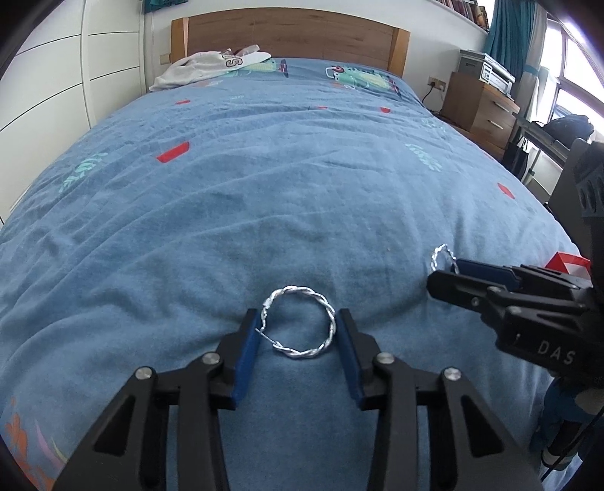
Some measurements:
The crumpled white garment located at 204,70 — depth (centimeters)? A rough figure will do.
77 cm
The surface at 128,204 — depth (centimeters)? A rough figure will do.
16 cm
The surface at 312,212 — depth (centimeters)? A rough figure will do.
16 cm
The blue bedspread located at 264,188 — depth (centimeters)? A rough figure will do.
18 cm
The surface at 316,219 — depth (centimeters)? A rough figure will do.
16 cm
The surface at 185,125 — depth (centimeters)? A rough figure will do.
29 cm
